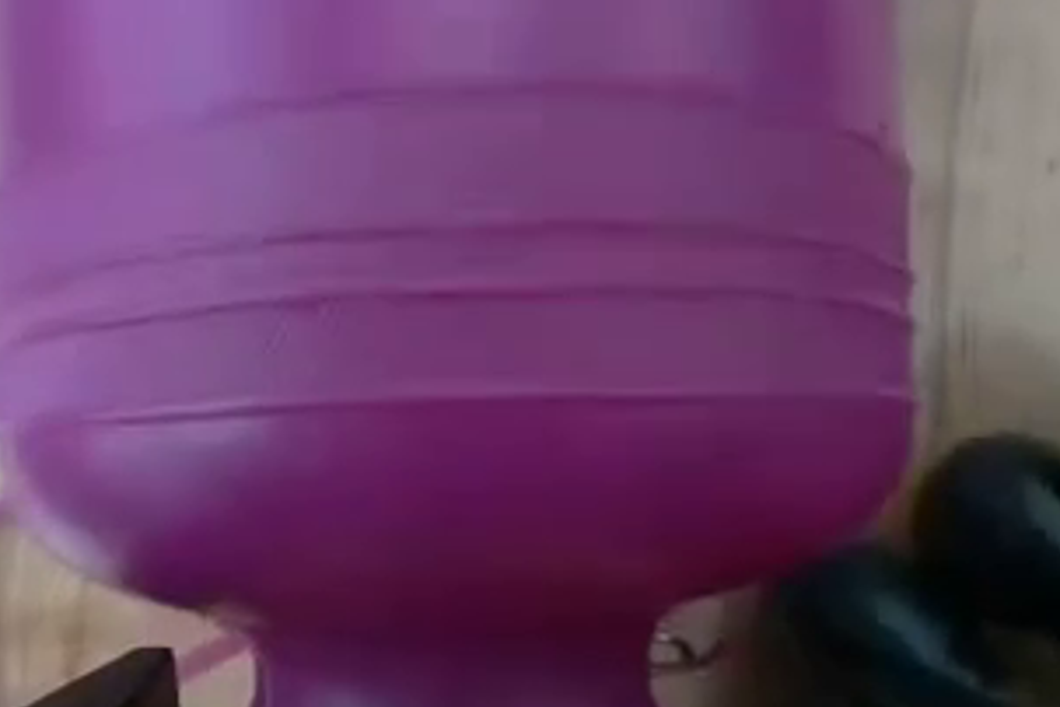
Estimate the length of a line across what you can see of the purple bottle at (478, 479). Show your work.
Actual size ≈ 6.6 cm
Edge pixels: (15, 479), (893, 479)
Size in pixels = 893 - 15 = 878 px
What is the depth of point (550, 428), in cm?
7.2
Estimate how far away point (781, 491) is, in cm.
7.8
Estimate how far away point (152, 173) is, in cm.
7.8
